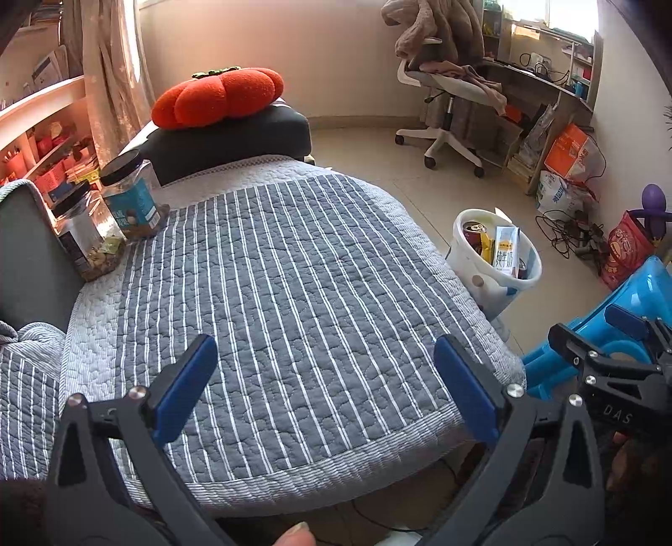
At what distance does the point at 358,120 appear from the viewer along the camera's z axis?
5.227 ft

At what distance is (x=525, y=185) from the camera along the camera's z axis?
3.735 feet

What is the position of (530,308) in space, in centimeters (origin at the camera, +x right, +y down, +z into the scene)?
(67.3, 14.3, 63.7)

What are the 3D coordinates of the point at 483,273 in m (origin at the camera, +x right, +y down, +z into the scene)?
(0.236, 0.013, 0.331)

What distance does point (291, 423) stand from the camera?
229 millimetres

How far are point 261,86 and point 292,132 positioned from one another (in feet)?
0.502

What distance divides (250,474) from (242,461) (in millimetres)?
17

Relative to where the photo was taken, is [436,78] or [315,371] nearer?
[315,371]

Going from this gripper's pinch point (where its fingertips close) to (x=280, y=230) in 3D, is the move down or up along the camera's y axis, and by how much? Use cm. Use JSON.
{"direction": "up", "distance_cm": 9.2}

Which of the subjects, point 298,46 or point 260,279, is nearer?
point 260,279

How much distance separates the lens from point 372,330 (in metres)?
0.307

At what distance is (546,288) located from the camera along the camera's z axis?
0.689m

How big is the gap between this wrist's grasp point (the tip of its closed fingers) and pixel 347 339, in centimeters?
17.9

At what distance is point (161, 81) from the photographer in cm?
101.2

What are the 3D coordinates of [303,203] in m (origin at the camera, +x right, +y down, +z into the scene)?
(-0.039, -0.116, 0.480)

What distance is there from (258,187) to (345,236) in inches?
8.73

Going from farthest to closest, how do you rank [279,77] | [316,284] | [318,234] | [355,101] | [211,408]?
[355,101]
[279,77]
[318,234]
[316,284]
[211,408]

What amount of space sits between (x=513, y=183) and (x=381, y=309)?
1.520m

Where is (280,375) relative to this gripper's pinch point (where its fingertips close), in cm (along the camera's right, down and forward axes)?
(-4.8, 8.9, 13.5)

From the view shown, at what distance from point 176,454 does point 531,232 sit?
1375 mm

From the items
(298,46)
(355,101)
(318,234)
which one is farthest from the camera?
(355,101)

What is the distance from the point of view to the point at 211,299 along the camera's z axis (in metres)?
0.336

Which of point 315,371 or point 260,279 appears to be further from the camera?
point 260,279

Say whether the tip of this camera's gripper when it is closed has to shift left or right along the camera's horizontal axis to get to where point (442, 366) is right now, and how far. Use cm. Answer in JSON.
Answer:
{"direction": "right", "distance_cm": 5.4}

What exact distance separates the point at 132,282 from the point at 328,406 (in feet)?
1.188

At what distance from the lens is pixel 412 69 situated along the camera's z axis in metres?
1.064

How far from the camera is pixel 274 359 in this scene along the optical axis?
11.02 inches
